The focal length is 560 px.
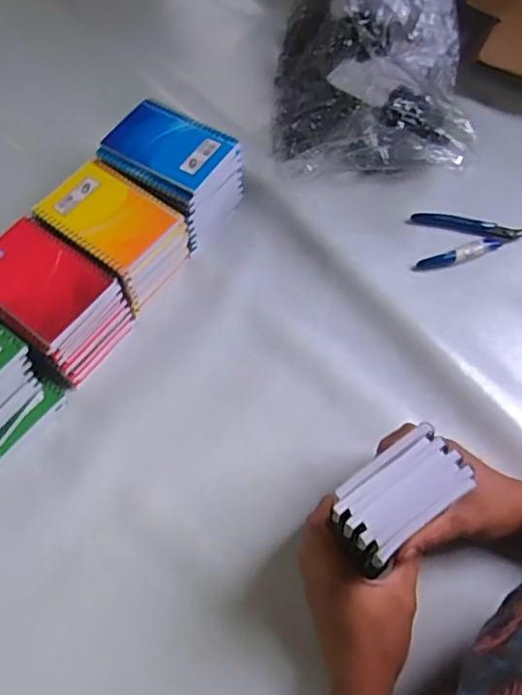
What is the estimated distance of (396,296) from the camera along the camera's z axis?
57.6 centimetres

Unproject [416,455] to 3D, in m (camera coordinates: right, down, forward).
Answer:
(0.105, 0.072, 0.388)

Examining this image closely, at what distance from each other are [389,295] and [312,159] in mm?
161

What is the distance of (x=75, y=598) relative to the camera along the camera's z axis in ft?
1.587

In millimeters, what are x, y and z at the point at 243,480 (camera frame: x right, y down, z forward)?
(-17, 121, 529)

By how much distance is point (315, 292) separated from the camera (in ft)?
1.910

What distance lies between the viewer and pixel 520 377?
53.7 cm

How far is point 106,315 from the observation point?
54.1 centimetres

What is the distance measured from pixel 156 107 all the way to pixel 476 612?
0.568m

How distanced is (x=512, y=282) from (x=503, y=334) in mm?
64

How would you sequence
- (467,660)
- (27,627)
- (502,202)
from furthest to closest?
(502,202)
(27,627)
(467,660)

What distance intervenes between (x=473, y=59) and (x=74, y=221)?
1.728 feet

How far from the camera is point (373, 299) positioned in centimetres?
57.5

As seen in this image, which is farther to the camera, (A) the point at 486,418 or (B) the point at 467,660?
(A) the point at 486,418

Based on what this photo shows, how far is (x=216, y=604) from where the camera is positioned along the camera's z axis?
0.487m

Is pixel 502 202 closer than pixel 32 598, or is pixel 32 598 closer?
pixel 32 598

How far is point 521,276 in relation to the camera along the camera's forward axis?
1.895 ft

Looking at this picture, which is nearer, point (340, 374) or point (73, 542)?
point (73, 542)

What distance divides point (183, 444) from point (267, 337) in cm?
13.4

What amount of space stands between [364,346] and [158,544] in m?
0.263

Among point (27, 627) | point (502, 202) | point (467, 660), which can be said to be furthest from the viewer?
point (502, 202)

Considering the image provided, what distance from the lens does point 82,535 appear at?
0.503 metres

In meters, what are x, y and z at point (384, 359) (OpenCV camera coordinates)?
(0.121, 0.010, 0.551)
